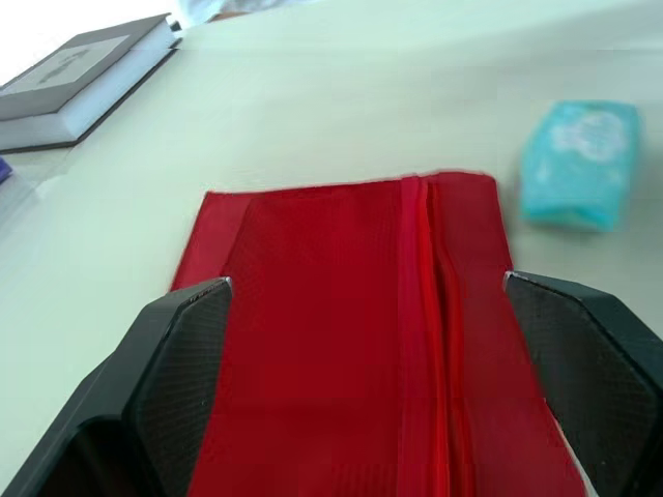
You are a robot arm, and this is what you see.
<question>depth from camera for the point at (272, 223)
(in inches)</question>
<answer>Approx. 10 inches.</answer>
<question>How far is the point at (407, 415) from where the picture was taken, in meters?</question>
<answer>Approx. 0.15 meters.</answer>
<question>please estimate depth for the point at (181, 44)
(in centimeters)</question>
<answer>Approx. 60 centimeters.</answer>
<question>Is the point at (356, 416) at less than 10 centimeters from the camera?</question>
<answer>No.</answer>
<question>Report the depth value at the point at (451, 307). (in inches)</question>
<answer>Approx. 7 inches.</answer>
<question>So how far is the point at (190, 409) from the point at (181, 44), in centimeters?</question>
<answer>Approx. 65 centimeters.</answer>
